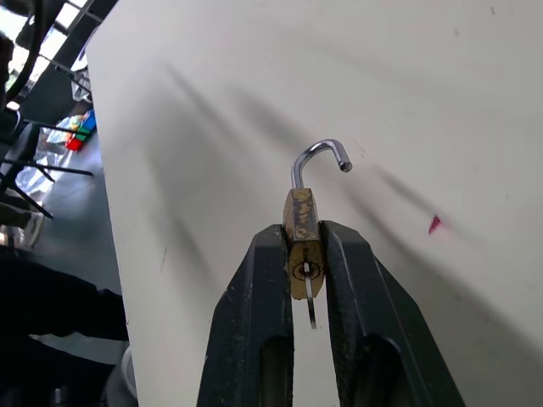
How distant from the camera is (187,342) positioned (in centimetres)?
15.8

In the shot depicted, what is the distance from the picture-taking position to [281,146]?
0.170 metres

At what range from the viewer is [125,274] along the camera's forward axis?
210 mm

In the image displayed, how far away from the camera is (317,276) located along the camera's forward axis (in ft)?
0.302

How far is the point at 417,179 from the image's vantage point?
12.1cm

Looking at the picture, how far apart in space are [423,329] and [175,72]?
28.5 centimetres

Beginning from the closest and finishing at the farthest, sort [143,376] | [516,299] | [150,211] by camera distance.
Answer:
1. [516,299]
2. [143,376]
3. [150,211]

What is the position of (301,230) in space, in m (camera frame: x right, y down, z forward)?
(0.009, 0.007, 0.091)

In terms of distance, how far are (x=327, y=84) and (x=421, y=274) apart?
10.4cm

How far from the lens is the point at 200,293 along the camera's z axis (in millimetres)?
164

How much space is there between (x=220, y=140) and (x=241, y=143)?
0.066ft

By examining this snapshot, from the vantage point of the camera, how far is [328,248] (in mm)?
86

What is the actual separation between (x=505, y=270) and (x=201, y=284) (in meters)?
0.126

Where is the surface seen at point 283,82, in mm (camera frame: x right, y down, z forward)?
(9, -69, 189)

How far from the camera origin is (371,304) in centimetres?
6.4

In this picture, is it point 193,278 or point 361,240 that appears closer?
point 361,240

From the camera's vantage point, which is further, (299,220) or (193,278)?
(193,278)

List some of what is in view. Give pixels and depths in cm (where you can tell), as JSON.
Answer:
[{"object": "thin silvery key", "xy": [311, 307]}, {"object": "brass padlock", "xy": [302, 232], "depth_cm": 9.1}]
